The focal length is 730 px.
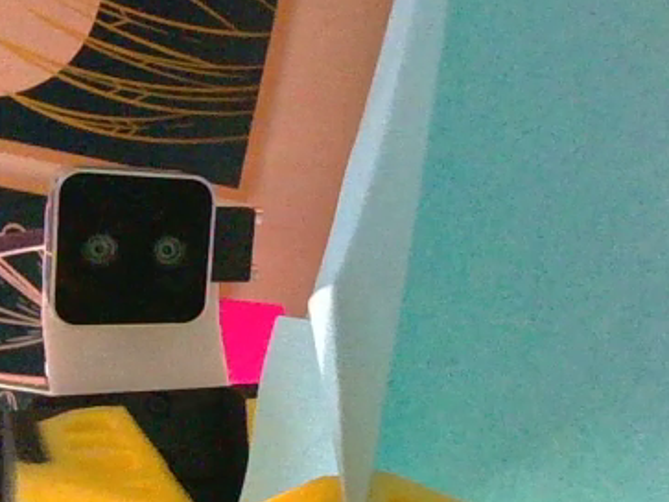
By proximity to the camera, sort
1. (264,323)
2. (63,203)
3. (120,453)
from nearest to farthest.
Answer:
(120,453)
(63,203)
(264,323)

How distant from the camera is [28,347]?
2.199ft

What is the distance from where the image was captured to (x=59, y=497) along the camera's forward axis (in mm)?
125

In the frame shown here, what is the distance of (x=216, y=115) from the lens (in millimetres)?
701

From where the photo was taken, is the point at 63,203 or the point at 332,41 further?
the point at 332,41

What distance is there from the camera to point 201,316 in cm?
20.7

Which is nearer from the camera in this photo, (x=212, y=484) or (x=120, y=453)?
(x=120, y=453)

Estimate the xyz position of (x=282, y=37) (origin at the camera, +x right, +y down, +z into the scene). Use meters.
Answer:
(-0.050, -0.207, 0.706)

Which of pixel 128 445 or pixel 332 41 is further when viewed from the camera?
pixel 332 41

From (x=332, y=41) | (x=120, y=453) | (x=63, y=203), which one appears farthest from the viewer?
(x=332, y=41)

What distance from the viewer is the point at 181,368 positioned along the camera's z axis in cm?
20.5

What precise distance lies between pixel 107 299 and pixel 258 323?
39.2 cm

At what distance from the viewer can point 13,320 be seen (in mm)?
664

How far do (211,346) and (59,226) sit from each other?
53 millimetres

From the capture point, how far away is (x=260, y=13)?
2.292 feet

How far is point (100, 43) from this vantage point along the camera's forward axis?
2.196 ft

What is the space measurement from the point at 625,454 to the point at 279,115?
626 mm

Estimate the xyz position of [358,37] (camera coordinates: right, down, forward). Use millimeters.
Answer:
(24, -211, 721)

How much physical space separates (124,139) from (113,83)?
0.170 ft

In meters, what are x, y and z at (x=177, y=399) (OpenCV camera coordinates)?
(-0.041, 0.039, 0.192)

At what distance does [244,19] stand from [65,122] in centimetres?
19.4

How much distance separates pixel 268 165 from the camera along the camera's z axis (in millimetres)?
717

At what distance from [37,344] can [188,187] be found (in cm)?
53.7
